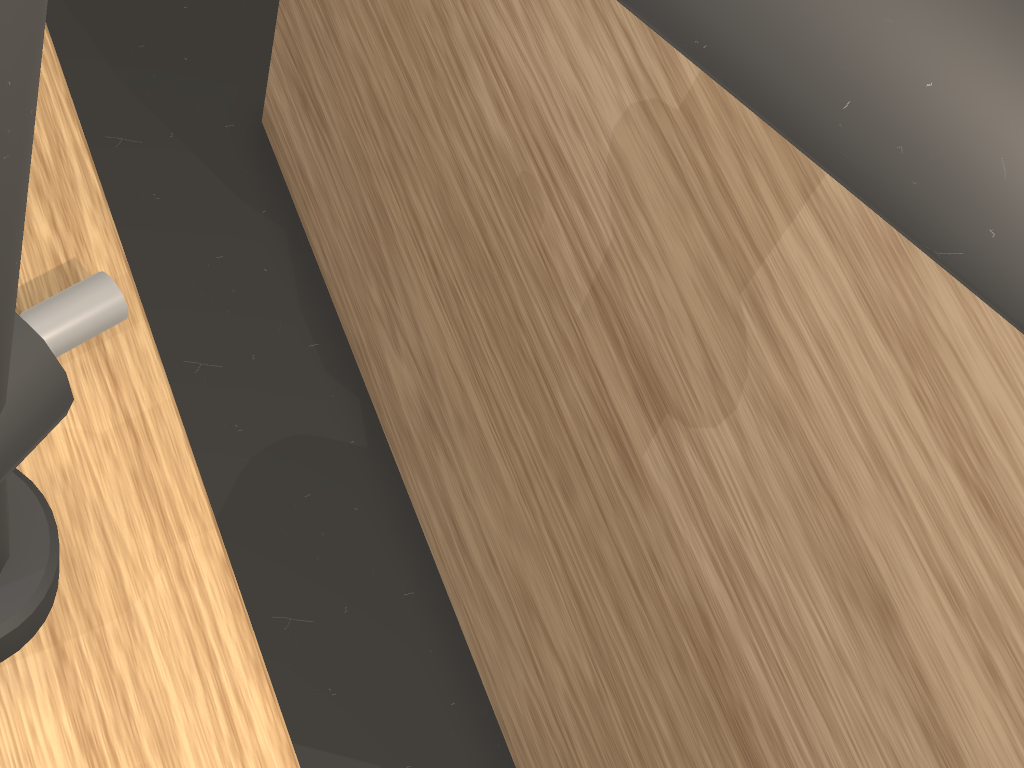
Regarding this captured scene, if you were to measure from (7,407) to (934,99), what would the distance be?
0.457 m

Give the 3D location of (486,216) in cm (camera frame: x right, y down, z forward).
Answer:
(-1.8, -11.7, 130.1)

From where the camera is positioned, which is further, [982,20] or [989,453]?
[989,453]

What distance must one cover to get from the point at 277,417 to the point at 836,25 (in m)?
1.336

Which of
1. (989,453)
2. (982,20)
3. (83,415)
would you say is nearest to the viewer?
(982,20)

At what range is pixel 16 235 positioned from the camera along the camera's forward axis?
584 millimetres

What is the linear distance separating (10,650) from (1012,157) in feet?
1.960

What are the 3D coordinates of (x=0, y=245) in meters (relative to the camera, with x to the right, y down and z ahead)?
(-0.158, -0.043, 0.573)

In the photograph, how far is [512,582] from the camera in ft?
4.665

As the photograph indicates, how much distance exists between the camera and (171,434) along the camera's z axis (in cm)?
90.0

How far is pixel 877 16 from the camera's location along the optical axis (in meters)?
0.326

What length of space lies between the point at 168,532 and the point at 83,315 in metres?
0.114

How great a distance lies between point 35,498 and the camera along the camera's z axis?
32.70 inches

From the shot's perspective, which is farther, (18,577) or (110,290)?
(110,290)

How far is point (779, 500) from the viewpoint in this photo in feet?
3.269

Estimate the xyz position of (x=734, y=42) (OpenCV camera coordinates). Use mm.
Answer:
(40, -62, 336)

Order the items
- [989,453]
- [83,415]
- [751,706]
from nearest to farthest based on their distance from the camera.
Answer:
1. [989,453]
2. [83,415]
3. [751,706]

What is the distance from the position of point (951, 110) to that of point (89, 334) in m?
0.638

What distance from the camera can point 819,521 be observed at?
0.961 m

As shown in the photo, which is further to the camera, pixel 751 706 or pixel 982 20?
pixel 751 706

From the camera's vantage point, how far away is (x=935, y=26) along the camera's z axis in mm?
326

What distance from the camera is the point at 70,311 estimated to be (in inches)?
35.15
